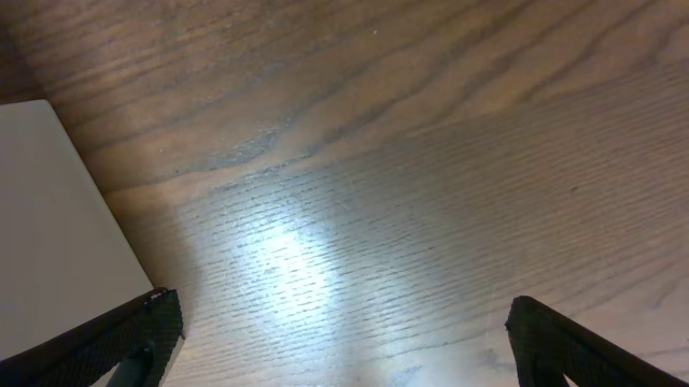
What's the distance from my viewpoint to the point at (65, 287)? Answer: About 176 mm.
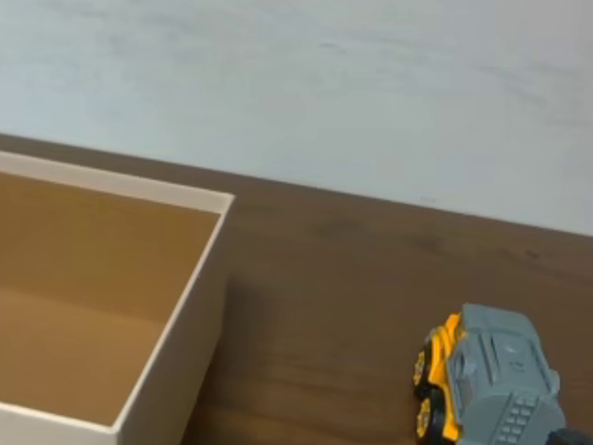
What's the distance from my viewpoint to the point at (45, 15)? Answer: About 559 mm.
